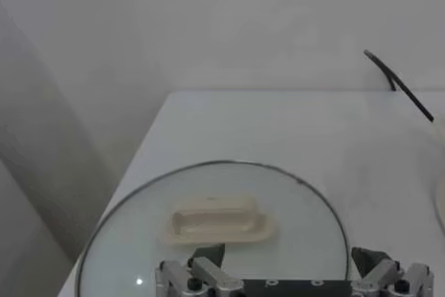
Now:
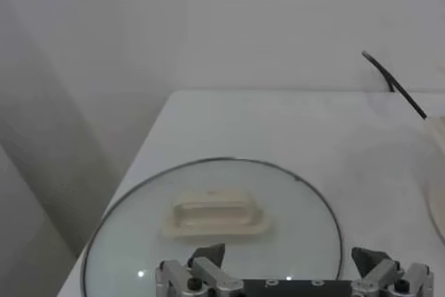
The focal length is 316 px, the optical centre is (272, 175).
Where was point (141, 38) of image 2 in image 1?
[138, 39]
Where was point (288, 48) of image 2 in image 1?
[288, 48]
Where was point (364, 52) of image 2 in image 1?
[366, 50]
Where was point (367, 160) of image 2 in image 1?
[371, 162]
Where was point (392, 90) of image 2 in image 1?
[395, 89]
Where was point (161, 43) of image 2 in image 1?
[158, 44]
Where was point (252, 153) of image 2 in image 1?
[252, 156]
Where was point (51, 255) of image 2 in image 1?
[47, 261]
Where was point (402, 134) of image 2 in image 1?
[406, 135]
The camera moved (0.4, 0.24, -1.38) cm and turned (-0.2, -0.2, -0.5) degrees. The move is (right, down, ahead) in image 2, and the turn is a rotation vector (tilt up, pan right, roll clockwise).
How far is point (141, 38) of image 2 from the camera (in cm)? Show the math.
Same point in image 1: (138, 39)
Lens distortion: small
With the camera's turn undone = (138, 39) rotated by (0.2, 0.2, 0.5) degrees = (140, 37)
Disparity in x = 140 - 141 = -1 px, too small to triangulate
Depth by eye ≈ 57.7 cm
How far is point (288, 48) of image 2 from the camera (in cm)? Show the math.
Same point in image 1: (288, 48)
Lens distortion: small
With the camera's turn undone = (288, 48) rotated by (0.2, 0.2, 0.5) degrees = (290, 47)
Disparity in x = 290 - 288 = 2 px, too small to triangulate
Depth by eye ≈ 59.4 cm
